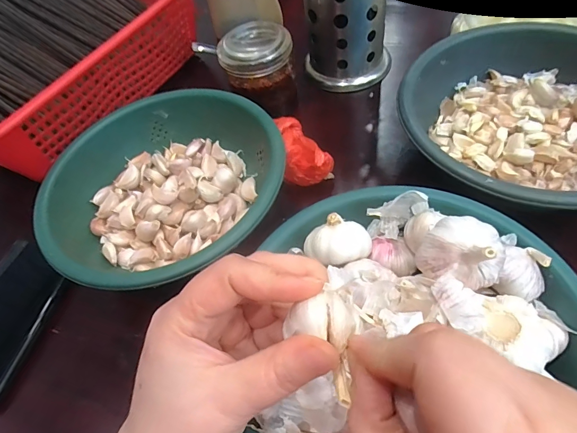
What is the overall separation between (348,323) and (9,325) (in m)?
0.34

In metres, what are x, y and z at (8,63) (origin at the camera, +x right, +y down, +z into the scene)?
(-0.356, -0.194, 0.470)

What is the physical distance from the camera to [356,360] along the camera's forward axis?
0.14 metres

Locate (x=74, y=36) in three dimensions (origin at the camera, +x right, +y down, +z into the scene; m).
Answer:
(-0.294, -0.248, 0.508)

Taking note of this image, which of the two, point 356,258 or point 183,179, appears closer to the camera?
point 356,258

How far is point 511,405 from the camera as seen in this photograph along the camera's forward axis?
0.333 ft

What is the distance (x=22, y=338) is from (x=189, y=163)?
8.88 inches

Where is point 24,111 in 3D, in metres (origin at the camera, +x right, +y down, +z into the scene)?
(-0.255, -0.101, 0.357)

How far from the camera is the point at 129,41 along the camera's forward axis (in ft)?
1.41

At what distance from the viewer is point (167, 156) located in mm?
424

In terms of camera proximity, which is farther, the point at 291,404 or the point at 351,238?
the point at 351,238

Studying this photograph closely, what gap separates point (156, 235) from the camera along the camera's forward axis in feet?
1.18

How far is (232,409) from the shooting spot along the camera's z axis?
152 millimetres

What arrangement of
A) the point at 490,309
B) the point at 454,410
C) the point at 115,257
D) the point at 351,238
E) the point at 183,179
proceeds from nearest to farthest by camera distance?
the point at 454,410 → the point at 490,309 → the point at 351,238 → the point at 115,257 → the point at 183,179

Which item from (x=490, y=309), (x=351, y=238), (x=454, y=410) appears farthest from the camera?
(x=351, y=238)

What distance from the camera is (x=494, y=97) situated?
1.264ft

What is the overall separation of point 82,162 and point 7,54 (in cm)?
22.5

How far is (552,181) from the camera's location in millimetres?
326

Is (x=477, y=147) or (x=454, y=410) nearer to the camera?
(x=454, y=410)

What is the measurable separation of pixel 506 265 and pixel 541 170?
0.15m

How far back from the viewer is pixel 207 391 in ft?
0.51

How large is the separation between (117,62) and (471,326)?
17.70 inches

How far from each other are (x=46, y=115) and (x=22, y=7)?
0.778 feet
